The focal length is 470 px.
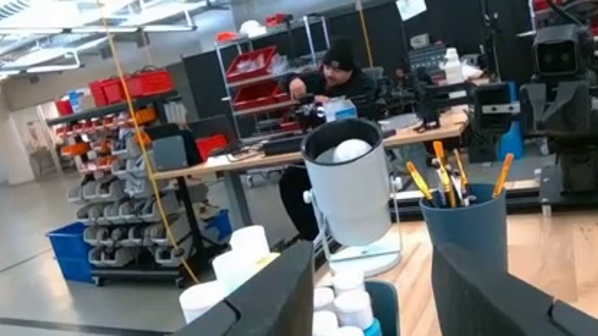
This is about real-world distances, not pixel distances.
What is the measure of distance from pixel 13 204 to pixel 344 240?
6288 millimetres

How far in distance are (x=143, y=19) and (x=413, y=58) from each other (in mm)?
3111

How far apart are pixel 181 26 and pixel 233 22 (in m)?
0.600

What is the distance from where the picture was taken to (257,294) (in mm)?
78

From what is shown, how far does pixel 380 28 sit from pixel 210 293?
4.758 m

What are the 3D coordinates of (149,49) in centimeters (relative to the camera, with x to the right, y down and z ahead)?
(-171.7, -136.7, 559.5)

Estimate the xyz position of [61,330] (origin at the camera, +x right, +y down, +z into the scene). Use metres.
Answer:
(-1.391, 0.962, 2.802)

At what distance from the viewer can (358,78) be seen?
103.99 inches

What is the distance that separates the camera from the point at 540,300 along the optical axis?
0.071 metres

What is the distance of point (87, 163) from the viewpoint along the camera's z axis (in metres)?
3.337

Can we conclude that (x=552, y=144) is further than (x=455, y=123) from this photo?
No

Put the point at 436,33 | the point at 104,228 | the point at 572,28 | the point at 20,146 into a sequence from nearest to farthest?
1. the point at 572,28
2. the point at 104,228
3. the point at 436,33
4. the point at 20,146

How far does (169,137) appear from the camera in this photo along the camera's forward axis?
9.021ft

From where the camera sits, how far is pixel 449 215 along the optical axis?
0.434m

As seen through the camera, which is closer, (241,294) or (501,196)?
(241,294)

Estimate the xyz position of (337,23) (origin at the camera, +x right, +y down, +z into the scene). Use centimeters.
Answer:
(40.8, -149.7, 489.4)

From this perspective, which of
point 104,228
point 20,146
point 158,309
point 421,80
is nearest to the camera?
point 421,80

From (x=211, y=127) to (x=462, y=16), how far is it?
274.3 cm

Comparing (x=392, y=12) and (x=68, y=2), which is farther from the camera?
(x=68, y=2)

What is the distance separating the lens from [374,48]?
15.616 ft

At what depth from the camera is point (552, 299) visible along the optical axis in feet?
0.232

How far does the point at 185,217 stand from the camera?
3139 millimetres

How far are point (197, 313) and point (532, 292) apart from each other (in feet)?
0.699
